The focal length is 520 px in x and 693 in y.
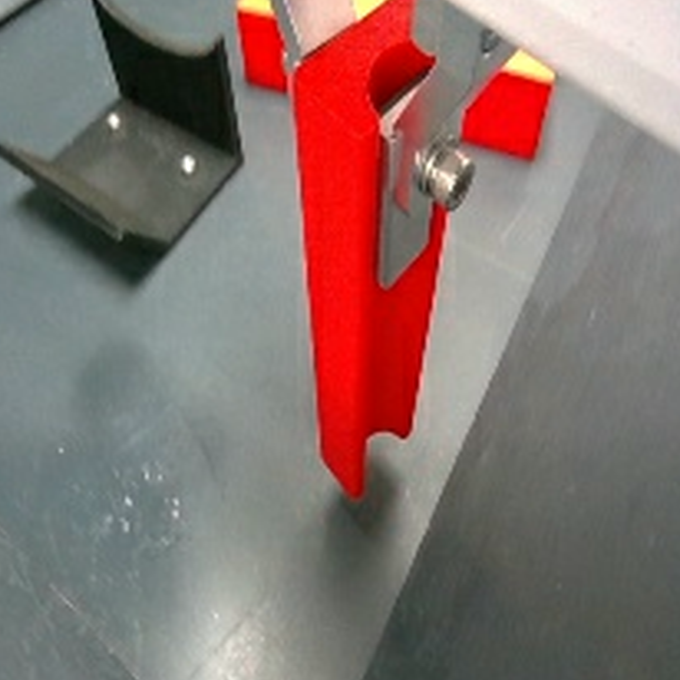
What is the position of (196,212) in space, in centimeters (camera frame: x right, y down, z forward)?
(-9.6, -6.4, 34.4)

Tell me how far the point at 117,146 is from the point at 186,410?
0.181 meters

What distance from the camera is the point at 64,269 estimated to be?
0.329 m

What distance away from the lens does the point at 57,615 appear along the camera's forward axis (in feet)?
0.721

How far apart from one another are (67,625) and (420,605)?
14.9 cm

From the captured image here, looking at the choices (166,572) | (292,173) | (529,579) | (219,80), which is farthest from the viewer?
(292,173)

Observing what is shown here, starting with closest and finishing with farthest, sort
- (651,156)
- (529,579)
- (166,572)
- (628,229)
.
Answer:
(529,579) → (166,572) → (628,229) → (651,156)

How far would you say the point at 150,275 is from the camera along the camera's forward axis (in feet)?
1.065

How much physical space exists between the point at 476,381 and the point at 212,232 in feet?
0.600

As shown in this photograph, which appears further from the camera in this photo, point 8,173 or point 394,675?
point 8,173

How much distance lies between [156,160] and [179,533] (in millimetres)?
209

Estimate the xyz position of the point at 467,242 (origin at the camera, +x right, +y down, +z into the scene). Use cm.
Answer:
(8.2, -4.7, 32.9)

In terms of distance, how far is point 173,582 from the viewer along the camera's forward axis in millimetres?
239

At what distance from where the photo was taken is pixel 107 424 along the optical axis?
27.8cm

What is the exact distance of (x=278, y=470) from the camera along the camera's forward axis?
0.862 feet

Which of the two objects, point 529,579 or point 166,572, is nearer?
point 529,579

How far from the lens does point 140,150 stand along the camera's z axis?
1.214 ft

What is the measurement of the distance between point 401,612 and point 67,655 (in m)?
0.137

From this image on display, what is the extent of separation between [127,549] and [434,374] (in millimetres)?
170

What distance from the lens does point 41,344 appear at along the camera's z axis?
303 millimetres

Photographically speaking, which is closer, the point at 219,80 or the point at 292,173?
the point at 219,80

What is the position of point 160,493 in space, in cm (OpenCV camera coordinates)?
(-9.0, 5.8, 25.9)

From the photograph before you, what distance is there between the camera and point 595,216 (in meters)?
0.296
